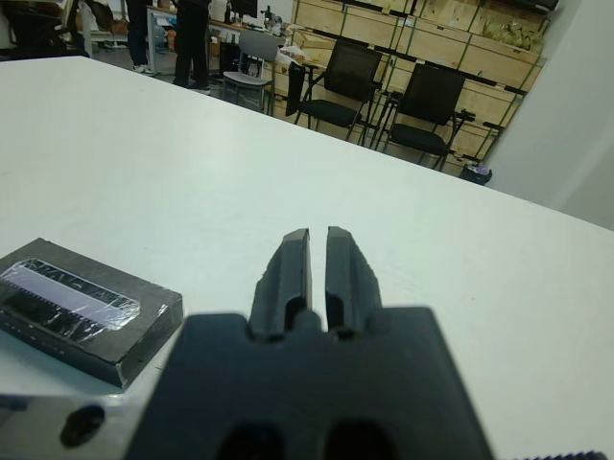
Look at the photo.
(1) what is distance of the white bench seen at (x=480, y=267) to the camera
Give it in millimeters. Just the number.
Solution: 340
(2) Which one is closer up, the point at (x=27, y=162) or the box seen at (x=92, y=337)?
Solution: box seen at (x=92, y=337)
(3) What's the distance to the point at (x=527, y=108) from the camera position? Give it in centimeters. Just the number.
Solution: 209.8
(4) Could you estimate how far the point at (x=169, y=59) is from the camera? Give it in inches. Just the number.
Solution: 137.7
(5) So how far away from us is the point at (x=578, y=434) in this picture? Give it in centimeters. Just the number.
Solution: 19.6
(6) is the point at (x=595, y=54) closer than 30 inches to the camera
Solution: no
